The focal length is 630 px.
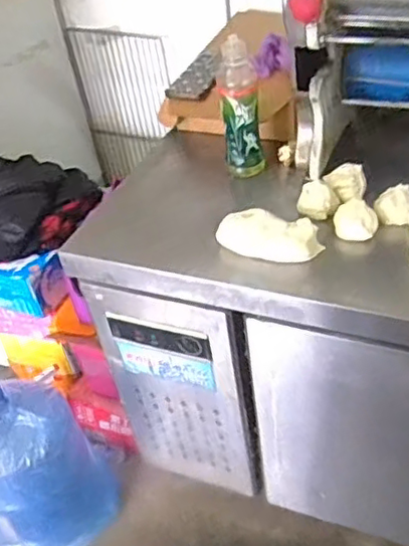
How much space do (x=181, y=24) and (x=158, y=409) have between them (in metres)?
0.95

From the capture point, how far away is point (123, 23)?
1707 mm

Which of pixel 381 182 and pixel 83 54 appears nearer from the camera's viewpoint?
pixel 381 182

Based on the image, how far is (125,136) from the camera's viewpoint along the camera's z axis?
74.26 inches

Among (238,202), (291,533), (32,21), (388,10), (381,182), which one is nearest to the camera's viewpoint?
(388,10)

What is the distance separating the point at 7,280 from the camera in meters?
1.45

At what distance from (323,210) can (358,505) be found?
64.8cm

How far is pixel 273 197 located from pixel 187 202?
158mm

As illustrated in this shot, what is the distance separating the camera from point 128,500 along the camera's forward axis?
1616 mm

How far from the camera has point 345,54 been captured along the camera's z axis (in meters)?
1.09

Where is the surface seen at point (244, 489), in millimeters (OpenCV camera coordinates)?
(88, 477, 1334)

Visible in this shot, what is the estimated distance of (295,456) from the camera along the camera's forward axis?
1.20 meters

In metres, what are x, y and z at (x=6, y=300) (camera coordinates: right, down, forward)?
(-0.457, 0.068, 1.494)

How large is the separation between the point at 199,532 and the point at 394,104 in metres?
1.06

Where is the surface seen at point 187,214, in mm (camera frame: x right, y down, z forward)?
(-28, -97, 1123)

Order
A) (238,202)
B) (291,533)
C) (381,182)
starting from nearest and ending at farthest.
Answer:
(238,202) → (381,182) → (291,533)

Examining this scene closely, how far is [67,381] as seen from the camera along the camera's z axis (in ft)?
5.42

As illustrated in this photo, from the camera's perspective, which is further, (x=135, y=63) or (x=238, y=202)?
(x=135, y=63)

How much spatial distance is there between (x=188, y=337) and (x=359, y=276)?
0.993 feet

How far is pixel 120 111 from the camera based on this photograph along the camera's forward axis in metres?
1.85

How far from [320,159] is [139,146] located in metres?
0.91

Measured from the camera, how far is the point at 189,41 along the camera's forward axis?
165.0 centimetres

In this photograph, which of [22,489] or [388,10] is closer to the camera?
[388,10]
